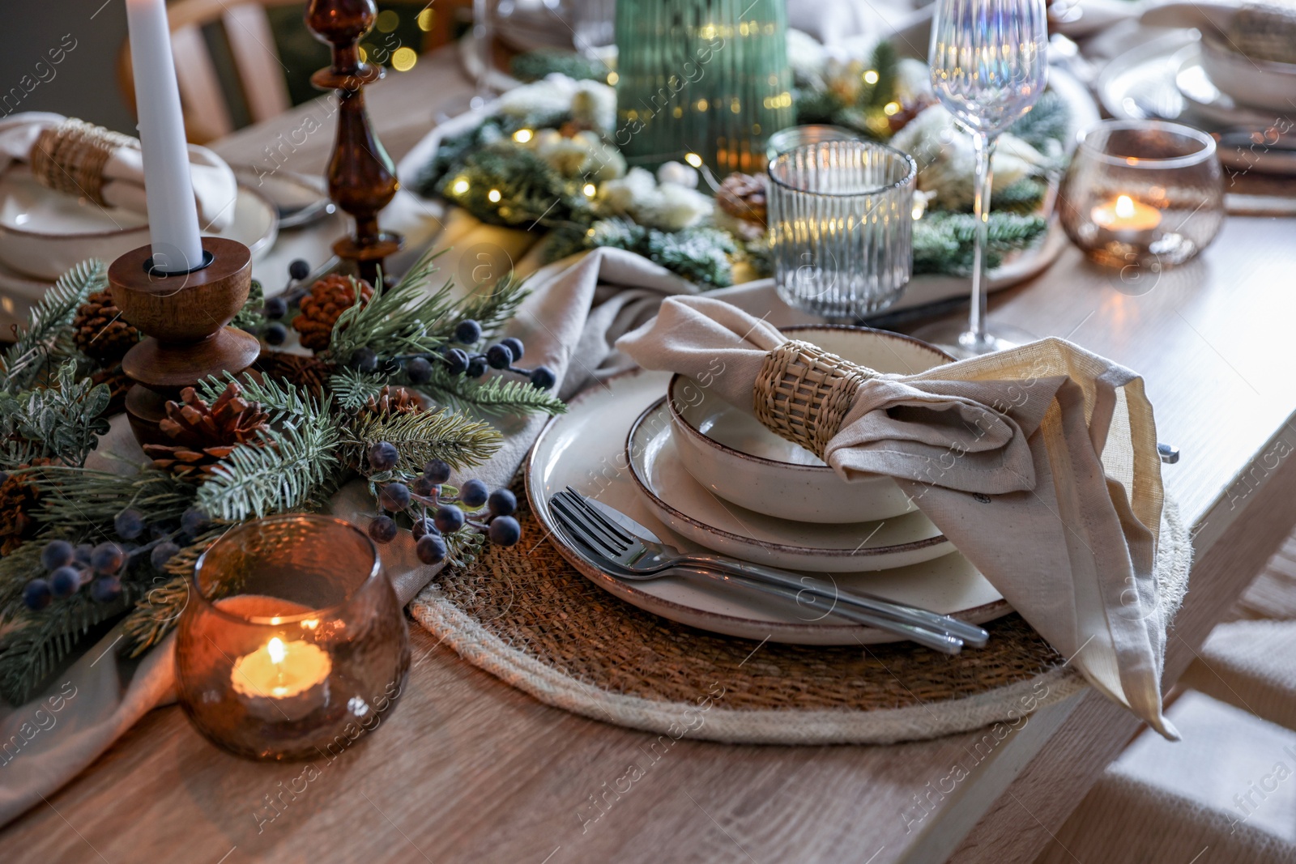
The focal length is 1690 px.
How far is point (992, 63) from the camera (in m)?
0.964
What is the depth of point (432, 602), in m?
0.809
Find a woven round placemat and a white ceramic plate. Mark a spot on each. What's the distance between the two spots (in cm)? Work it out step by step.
Woven round placemat: pixel (727, 670), depth ≈ 75.9 cm
White ceramic plate: pixel (697, 600), depth ≈ 77.9 cm
Offset across the image ≈ 3.2 cm
Depth offset = 77.9 − 75.9 = 2.0 cm
Distance = √(offset across the image² + depth offset²) = √(3.2² + 2.0²) = 3.8 cm
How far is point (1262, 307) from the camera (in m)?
1.061
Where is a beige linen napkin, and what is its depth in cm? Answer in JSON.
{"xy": [995, 475], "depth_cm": 77.5}
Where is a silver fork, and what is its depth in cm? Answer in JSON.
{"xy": [667, 556], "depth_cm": 79.1}
